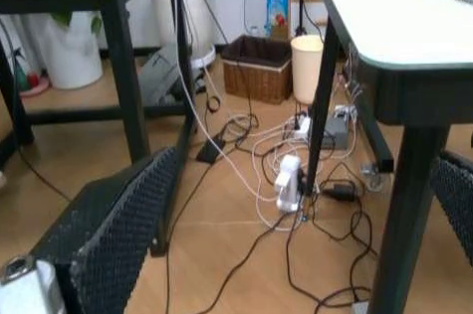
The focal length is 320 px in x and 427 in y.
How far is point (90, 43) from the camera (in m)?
2.199
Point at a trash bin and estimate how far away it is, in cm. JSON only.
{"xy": [307, 47], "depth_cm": 187.4}
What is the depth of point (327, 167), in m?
1.515
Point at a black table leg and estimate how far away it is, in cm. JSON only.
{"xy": [422, 143], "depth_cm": 34.4}
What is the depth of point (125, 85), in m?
0.891
